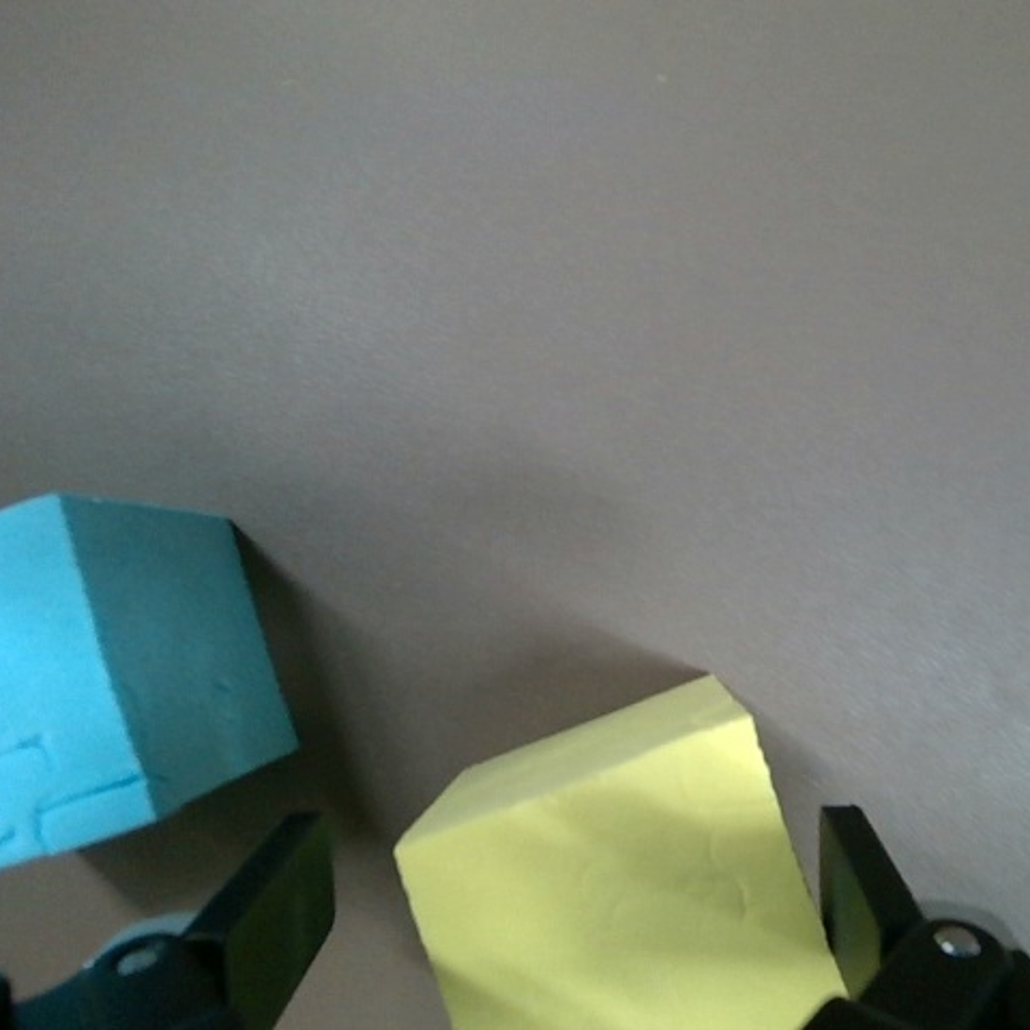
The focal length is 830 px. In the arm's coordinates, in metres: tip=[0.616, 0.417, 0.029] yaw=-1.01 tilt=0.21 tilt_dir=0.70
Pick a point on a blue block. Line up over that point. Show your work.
Blue block: pixel (108, 687)
Going straight down, the gripper lands at: (576, 820)
Gap right in the picture ≈ -0.077 m
Gap up in the picture ≈ 0.030 m
Picture right, in the arm's axes = (cos(yaw), sin(yaw)) = (cos(-1.01), sin(-1.01)) = (0.532, -0.847)
Picture up, in the arm's axes = (-sin(yaw), cos(yaw)) = (0.847, 0.532)
Move = gap right × picture right + gap up × picture up = -0.077 × (0.532, -0.847) + 0.030 × (0.847, 0.532) = (-0.016, 0.081) m
New position = tip + move = (0.616, 0.417) + (-0.016, 0.081) = (0.600, 0.498) m
Length of the move = √((-0.016)² + 0.081²) = 0.083 m
Lined up already (within 0.02 m)? 0.083 ≥ 0.02, so no
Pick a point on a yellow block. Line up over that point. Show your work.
Yellow block: pixel (606, 880)
Going straight down, the gripper lands at: (576, 820)
Gap right in the picture ≈ 0.008 m
Gap up in the picture ≈ -0.003 m
Picture right, in the arm's axes = (cos(yaw), sin(yaw)) = (cos(-1.01), sin(-1.01)) = (0.532, -0.847)
Picture up, in the arm's axes = (-sin(yaw), cos(yaw)) = (0.847, 0.532)
Move = gap right × picture right + gap up × picture up = 0.008 × (0.532, -0.847) + (-0.003) × (0.847, 0.532) = (0.002, -0.008) m
New position = tip + move = (0.616, 0.417) + (0.002, -0.008) = (0.618, 0.409) m
Length of the move = √(0.002² + (-0.008)²) = 0.008 m
Lined up already (within 0.02 m)? 0.008 < 0.02, so yes
